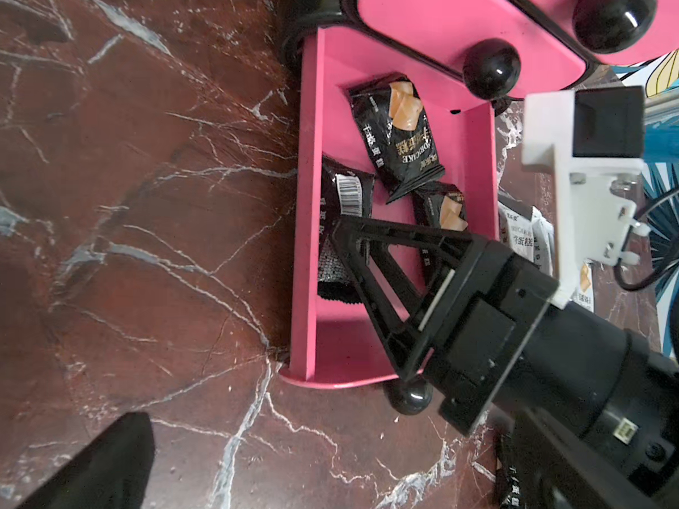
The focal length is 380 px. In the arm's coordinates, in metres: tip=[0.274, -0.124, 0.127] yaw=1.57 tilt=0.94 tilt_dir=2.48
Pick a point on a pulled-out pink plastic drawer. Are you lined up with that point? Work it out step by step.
Pulled-out pink plastic drawer: at (327, 323)
Where the gripper would land, going straight down: (179, 368)
Offset right in the picture ≈ 0.084 m
Offset up in the picture ≈ 0.017 m
Picture right, in the arm's axes = (cos(yaw), sin(yaw)) = (cos(1.57), sin(1.57)) = (0.001, 1.000)
Picture up, in the arm's axes = (-sin(yaw), cos(yaw)) = (-1.000, 0.001)
Move = offset right × picture right + offset up × picture up = 0.084 × (0.001, 1.000) + 0.017 × (-1.000, 0.001) = (-0.017, 0.084) m
New position = tip + move = (0.274, -0.124) + (-0.017, 0.084) = (0.257, -0.040) m
Distance to move = √((-0.017)² + 0.084²) = 0.086 m
Lined up (within 0.02 m)? 0.086 ≥ 0.02, so no
